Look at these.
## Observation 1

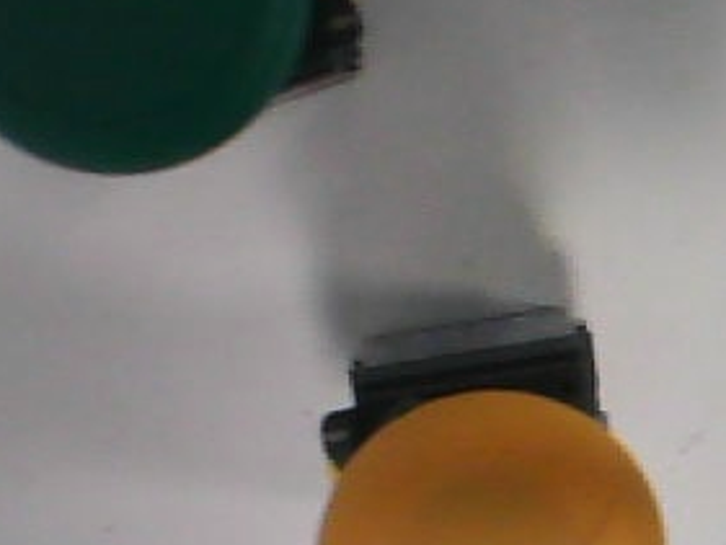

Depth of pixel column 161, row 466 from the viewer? 0.223 meters
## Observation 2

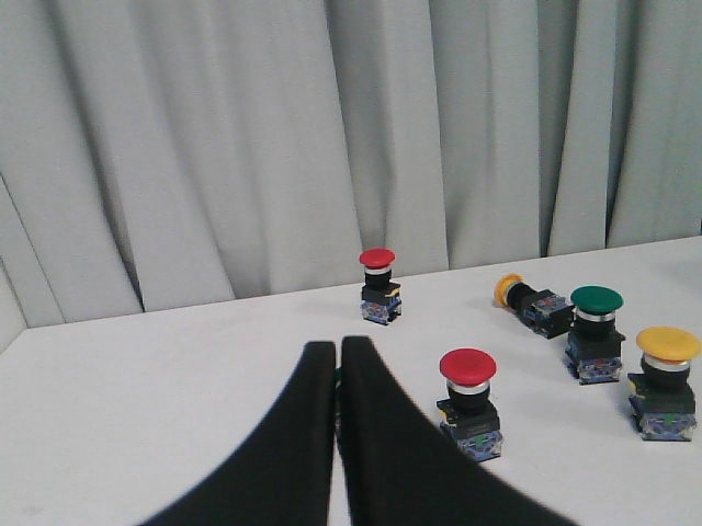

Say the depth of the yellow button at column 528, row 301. 0.538 meters
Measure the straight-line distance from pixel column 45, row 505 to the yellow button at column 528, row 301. 0.447 meters
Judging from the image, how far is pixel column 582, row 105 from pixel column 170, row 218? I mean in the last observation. 0.494 meters
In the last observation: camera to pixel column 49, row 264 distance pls 0.653 meters
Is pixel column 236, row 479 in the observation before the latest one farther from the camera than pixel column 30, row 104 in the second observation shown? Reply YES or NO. NO
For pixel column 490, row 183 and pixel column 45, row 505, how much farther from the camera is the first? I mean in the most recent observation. 0.248 meters
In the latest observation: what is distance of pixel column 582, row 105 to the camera 0.613 meters
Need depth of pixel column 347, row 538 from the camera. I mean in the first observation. 0.143 meters
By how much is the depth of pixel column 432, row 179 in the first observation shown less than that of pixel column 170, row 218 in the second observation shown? 0.426 meters
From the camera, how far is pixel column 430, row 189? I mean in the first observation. 0.214 meters
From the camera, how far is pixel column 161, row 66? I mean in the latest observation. 0.584 meters
